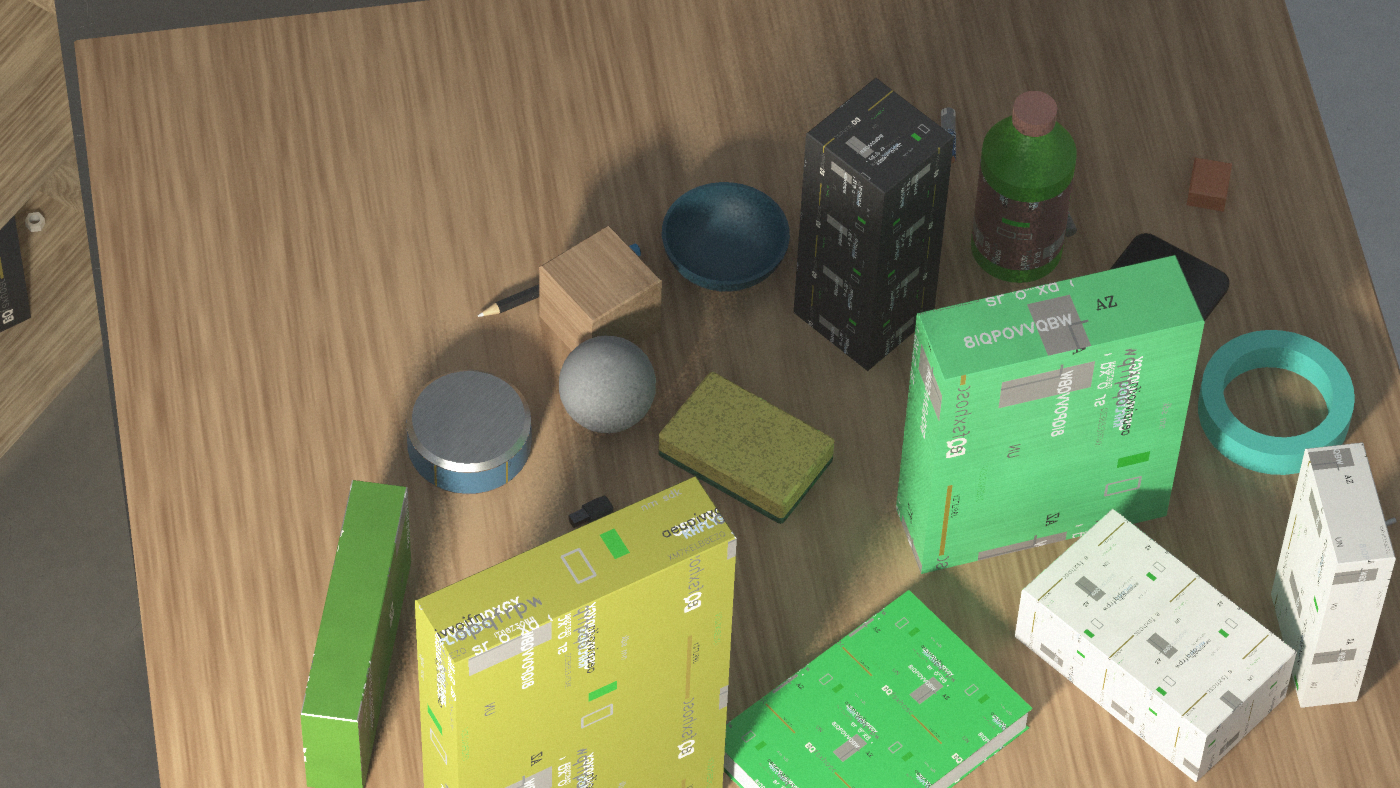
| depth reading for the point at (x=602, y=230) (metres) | 3.18 |
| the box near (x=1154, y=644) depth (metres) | 3.00 |
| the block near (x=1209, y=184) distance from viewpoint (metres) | 3.27 |
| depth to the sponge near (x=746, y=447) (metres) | 3.12 |
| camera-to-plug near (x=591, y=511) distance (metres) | 3.10 |
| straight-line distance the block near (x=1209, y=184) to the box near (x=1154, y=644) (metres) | 0.42 |
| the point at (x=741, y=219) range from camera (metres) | 3.25 |
